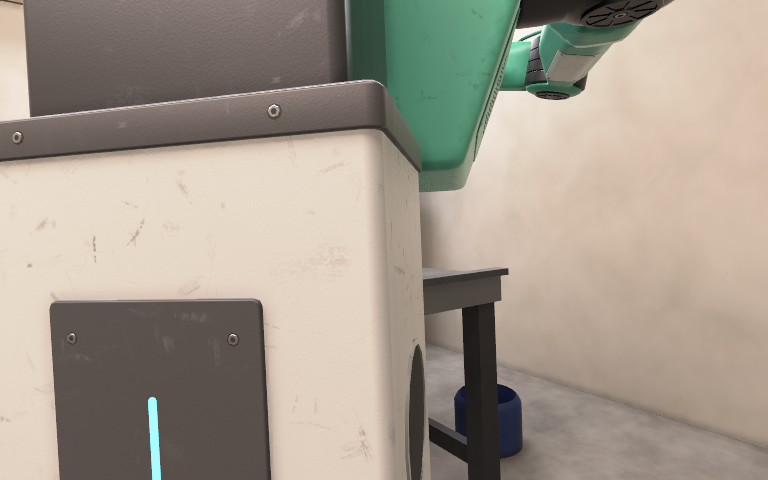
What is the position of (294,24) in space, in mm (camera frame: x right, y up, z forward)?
(-34, 81, 159)

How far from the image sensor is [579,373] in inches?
90.73

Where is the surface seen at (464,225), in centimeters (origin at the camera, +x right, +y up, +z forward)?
(56.6, 10.2, 297.0)

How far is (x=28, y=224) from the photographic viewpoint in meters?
0.165

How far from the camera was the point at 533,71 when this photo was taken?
717mm

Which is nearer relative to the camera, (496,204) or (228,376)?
(228,376)

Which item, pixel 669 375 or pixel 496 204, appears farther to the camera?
pixel 496 204

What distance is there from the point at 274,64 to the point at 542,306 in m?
2.553

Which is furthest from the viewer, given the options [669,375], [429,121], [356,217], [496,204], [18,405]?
[496,204]

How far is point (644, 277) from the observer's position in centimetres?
200.4

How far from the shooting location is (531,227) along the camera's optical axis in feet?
8.242

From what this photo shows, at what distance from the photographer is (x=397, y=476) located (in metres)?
0.146

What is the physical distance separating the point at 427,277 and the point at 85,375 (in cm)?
96.3

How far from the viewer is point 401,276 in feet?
0.563

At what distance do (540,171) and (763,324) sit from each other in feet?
4.001

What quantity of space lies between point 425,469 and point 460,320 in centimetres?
290.8

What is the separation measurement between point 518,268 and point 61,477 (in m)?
2.623

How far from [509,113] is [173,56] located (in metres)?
2.675

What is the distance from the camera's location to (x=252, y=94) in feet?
0.473

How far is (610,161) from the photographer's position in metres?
2.108

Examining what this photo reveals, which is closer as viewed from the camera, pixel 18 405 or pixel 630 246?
pixel 18 405

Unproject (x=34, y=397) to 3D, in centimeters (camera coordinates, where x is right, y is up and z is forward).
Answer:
(-13.8, -6.2, 16.7)

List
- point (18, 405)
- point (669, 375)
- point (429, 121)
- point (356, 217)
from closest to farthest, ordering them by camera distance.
point (356, 217) < point (18, 405) < point (429, 121) < point (669, 375)
